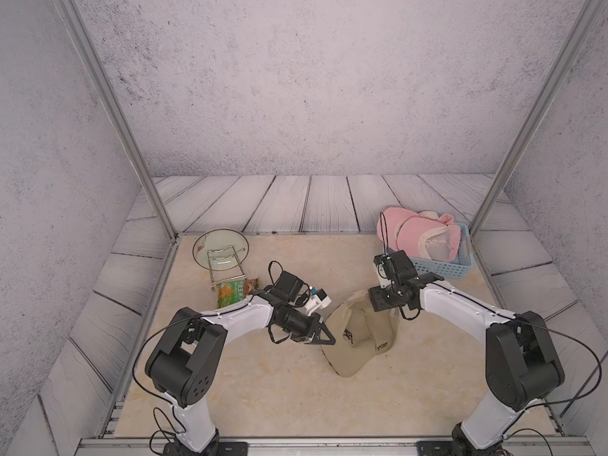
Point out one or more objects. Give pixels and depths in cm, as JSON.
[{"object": "metal wire plate rack", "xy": [213, 281], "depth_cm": 105.9}, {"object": "pale green ceramic plate", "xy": [220, 249], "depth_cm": 101.1}]
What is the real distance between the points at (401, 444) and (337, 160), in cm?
82.7
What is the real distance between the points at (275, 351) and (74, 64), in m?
0.891
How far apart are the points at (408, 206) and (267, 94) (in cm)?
63.0
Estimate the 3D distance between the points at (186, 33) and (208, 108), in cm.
17.9
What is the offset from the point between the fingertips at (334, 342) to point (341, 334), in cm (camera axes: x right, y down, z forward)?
2.3, -1.4, 3.0
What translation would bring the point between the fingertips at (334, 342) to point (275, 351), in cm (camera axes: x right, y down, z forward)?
-16.2, 5.1, 9.2
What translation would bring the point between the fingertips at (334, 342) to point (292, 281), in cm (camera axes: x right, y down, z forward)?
-10.8, -16.7, -6.5
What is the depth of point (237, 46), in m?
0.797
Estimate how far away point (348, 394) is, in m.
0.851
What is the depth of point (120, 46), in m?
0.790
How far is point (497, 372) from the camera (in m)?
0.489
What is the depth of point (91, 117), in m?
0.814
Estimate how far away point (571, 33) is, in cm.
76.7
